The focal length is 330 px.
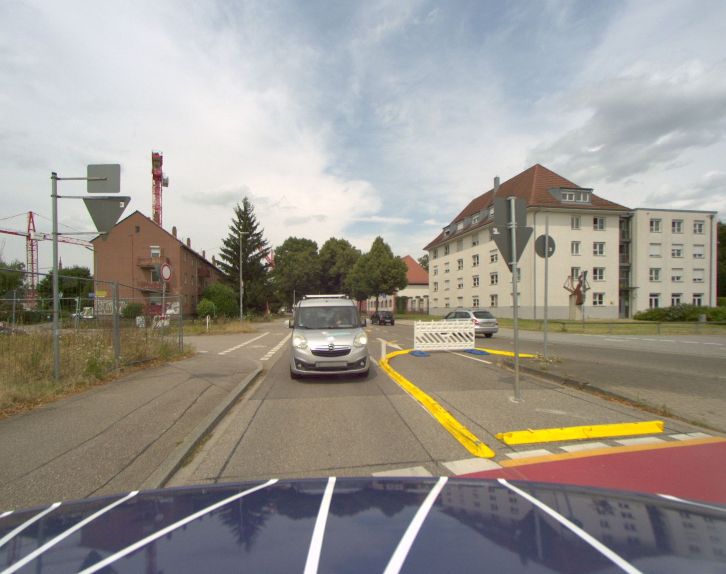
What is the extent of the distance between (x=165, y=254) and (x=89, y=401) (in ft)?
124

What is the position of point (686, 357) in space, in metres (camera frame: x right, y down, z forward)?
(10.25, 2.33, 11.46)

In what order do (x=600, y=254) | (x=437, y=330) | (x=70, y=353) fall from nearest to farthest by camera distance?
(x=70, y=353) < (x=437, y=330) < (x=600, y=254)

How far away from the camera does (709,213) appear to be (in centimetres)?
4204

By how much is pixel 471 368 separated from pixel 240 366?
6384 millimetres

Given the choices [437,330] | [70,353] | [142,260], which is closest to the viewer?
[70,353]

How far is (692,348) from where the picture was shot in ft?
46.3

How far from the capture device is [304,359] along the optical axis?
6.34m

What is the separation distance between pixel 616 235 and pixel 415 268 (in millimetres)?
42885

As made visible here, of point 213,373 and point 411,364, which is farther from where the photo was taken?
point 411,364

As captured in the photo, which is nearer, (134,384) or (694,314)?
(134,384)

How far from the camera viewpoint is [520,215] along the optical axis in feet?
18.4

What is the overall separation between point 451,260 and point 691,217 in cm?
2585

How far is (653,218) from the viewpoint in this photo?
132ft

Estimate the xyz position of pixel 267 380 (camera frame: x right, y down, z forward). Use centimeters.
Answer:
(-229, 222, 750)

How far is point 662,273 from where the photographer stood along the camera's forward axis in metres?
40.0

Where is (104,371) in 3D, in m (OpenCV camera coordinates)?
(-5.26, 1.70, 6.09)

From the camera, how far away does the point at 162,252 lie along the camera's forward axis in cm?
3717

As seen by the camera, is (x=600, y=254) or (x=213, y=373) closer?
(x=213, y=373)

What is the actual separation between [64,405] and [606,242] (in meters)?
46.0

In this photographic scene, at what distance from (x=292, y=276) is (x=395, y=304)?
25.2 meters

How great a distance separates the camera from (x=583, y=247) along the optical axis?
37529mm

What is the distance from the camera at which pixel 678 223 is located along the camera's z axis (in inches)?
1629
